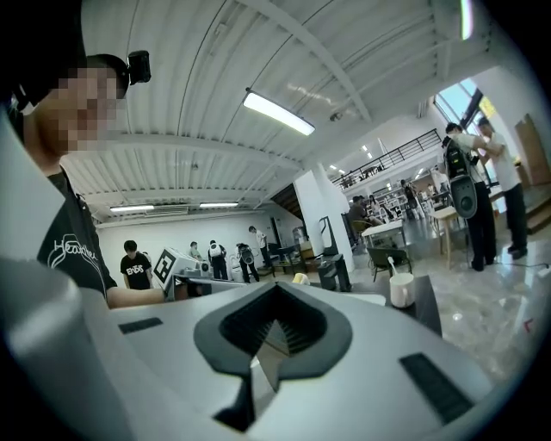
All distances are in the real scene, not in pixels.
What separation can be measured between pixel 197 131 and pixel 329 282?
2152mm

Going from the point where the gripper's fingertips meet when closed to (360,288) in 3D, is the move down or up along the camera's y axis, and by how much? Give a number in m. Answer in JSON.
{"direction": "down", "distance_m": 0.272}

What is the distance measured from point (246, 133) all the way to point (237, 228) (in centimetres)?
327.2

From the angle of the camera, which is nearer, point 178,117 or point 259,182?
point 178,117

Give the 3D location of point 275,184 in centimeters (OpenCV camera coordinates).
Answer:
(-2.0, -92.9, 359.5)

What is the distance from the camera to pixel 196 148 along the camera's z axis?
1507 millimetres

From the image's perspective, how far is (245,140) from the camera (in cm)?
186.3

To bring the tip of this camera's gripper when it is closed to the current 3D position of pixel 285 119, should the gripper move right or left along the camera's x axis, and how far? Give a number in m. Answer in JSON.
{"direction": "right", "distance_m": 0.113}

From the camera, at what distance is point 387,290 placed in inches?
14.48

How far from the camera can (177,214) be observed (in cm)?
312.2

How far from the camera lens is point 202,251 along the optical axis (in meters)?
3.570

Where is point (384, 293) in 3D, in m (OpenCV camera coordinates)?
(0.412, 0.291, 0.365)

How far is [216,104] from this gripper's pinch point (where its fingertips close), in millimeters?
1828

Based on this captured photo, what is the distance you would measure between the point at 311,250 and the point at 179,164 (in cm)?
342.4

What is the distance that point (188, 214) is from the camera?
343.1 cm

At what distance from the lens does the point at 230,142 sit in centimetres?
180.4

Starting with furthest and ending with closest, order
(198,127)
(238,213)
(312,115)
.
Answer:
(238,213)
(312,115)
(198,127)

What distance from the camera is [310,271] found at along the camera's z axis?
10.288ft

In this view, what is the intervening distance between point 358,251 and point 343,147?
2.150m

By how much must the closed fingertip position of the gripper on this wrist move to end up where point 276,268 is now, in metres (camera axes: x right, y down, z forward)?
(0.011, 1.574, 3.839)

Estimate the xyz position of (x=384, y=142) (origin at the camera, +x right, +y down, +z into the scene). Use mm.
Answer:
(5606, -3897, 4971)

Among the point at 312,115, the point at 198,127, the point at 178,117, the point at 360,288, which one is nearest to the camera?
the point at 360,288

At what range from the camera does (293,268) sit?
2946 millimetres

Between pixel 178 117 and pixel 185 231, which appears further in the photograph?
pixel 185 231

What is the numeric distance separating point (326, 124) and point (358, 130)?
653 millimetres

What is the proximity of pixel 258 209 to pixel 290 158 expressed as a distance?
2.594m

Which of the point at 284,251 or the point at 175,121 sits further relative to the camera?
the point at 284,251
